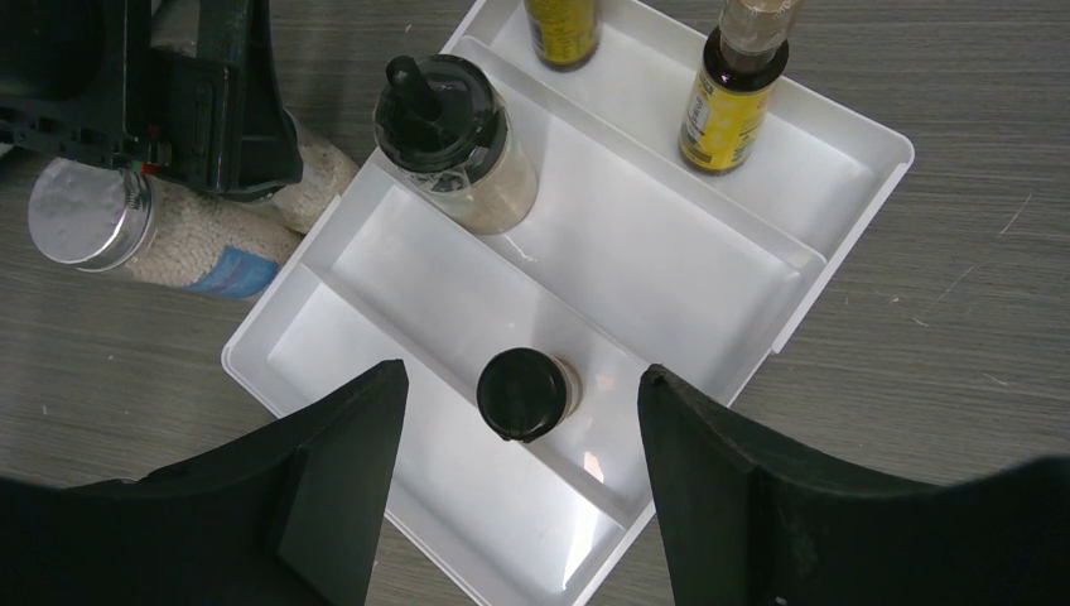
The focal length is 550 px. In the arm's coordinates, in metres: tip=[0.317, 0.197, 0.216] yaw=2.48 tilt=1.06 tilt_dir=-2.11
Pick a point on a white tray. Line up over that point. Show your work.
White tray: pixel (663, 265)
Spot straight below the gripper: (564, 387)
Gap right in the image ≈ 0.050 m
Gap up in the image ≈ 0.078 m
Image right, in the arm's axes = (cos(yaw), sin(yaw)) = (cos(2.48), sin(2.48)) = (-0.789, 0.614)
Image up, in the arm's axes = (-sin(yaw), cos(yaw)) = (-0.614, -0.789)
Move = gap right · image right + gap up · image up = 0.050 · (-0.789, 0.614) + 0.078 · (-0.614, -0.789) = (-0.087, -0.031) m
Goal = tip + move = (0.317, 0.197) + (-0.087, -0.031) = (0.230, 0.166) m
Distance to move = √((-0.087)² + (-0.031)²) = 0.092 m
Lined up before moving (within 0.02 m)? 0.092 ≥ 0.02, so no
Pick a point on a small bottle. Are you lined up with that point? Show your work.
Small bottle: pixel (745, 53)
Spot straight below the gripper: (564, 387)
Gap right in the image ≈ 0.080 m
Gap up in the image ≈ 0.135 m
Image right, in the arm's axes = (cos(yaw), sin(yaw)) = (cos(2.48), sin(2.48)) = (-0.789, 0.614)
Image up, in the arm's axes = (-sin(yaw), cos(yaw)) = (-0.614, -0.789)
Move = gap right · image right + gap up · image up = 0.080 · (-0.789, 0.614) + 0.135 · (-0.614, -0.789) = (-0.146, -0.057) m
Goal = tip + move = (0.317, 0.197) + (-0.146, -0.057) = (0.171, 0.140) m
Distance to move = √((-0.146)² + (-0.057)²) = 0.157 m
Lined up (within 0.02 m)? 0.157 ≥ 0.02, so no
